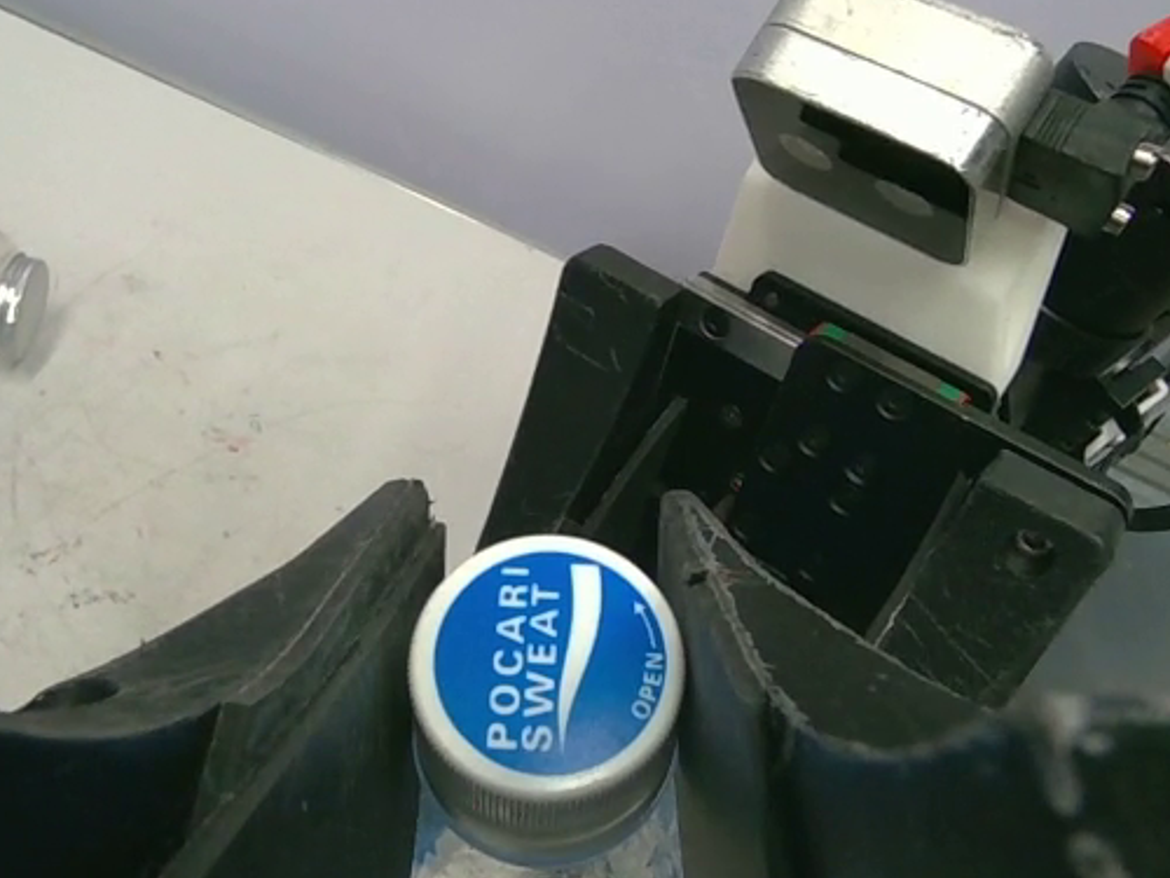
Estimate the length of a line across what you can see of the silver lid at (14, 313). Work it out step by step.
True size ≈ 5.4 cm
Opposite edges: (2, 359), (31, 256)
Size in pixels = √((31 − 2)² + (359 − 256)²) = 107 px
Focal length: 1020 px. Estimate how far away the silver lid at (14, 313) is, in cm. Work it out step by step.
Distance = focal length × true size / size in pixels = 1020 × 5.4 / 107 = 51.5 cm
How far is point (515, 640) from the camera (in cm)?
10.9
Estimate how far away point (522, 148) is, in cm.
75.2
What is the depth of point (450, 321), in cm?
66.7
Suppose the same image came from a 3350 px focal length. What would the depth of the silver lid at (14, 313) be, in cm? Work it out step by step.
Distance = focal length × true size / size in pixels = 3350 × 5.4 / 107 = 169.1 cm
